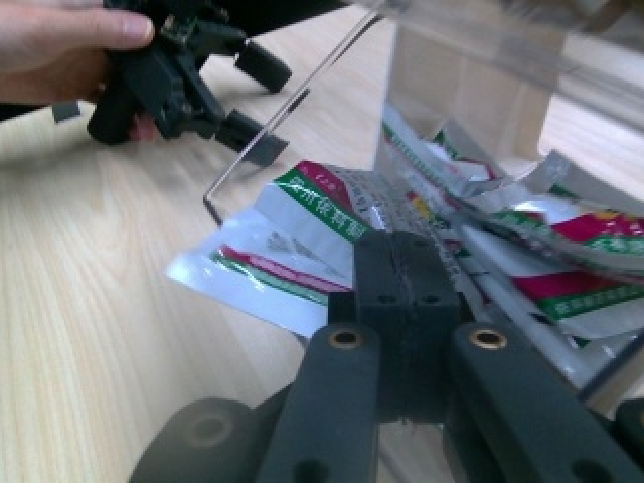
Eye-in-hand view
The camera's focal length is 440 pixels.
I need to know if point (300, 310) is closer than 5 centimeters to the camera.
no

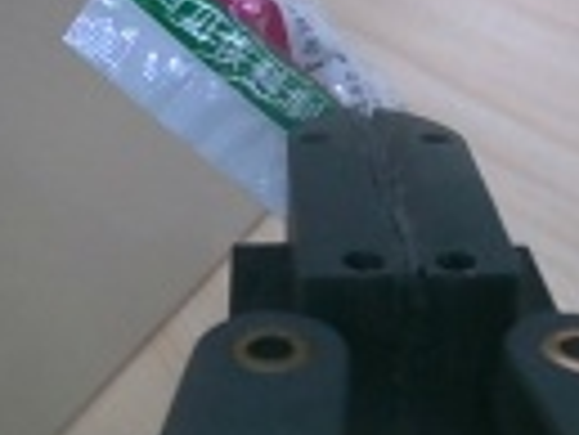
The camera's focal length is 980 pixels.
I need to know if the small sachet seen at (213, 69) is closer than 4.9 centimeters to the camera.
no

